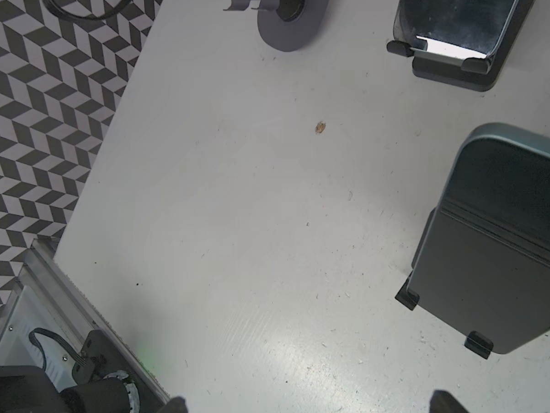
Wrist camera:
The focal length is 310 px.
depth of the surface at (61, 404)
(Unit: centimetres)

26.2 cm.

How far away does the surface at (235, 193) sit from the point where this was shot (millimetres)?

350 mm.

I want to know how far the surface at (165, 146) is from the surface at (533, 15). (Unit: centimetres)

39.7 cm.

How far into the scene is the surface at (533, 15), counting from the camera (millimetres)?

245 mm.

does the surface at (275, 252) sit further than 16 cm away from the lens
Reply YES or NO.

YES.

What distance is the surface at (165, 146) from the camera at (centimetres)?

42.4 cm.

